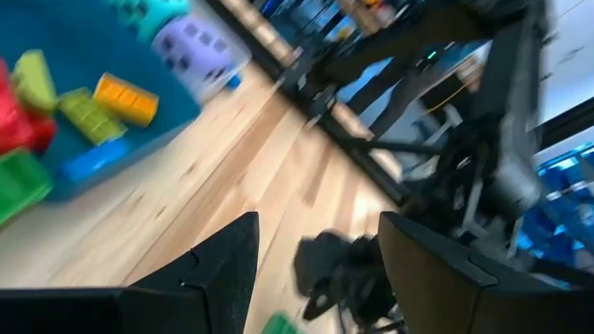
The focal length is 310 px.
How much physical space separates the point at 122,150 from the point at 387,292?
0.958ft

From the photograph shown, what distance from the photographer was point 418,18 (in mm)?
430

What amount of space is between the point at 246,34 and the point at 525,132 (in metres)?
0.572

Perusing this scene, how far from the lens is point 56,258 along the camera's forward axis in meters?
0.263

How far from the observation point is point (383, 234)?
0.104m

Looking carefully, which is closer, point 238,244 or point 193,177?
point 238,244

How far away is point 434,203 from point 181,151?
312mm

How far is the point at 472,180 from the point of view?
9.28 inches

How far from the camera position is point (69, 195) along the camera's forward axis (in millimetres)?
272

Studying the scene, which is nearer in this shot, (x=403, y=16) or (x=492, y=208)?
(x=492, y=208)

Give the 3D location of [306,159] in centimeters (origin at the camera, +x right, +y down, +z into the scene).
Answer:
(1.8, -1.5, 59.9)

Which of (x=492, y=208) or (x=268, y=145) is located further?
(x=268, y=145)

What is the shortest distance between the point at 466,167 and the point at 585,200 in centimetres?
461.8

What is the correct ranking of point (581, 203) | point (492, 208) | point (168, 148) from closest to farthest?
point (492, 208) → point (168, 148) → point (581, 203)

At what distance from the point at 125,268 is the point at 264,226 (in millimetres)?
189

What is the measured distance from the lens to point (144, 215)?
334 millimetres

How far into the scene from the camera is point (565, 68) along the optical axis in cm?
352.9

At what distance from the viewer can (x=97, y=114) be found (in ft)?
1.115

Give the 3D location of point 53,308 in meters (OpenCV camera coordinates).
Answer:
(-0.027, 0.016, 0.034)

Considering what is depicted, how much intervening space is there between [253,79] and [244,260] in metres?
0.580

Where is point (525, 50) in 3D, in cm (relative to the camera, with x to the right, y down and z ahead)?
(20.8, -10.6, 28.4)

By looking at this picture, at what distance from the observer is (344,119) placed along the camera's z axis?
797mm

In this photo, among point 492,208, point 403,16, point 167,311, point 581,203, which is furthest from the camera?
point 581,203
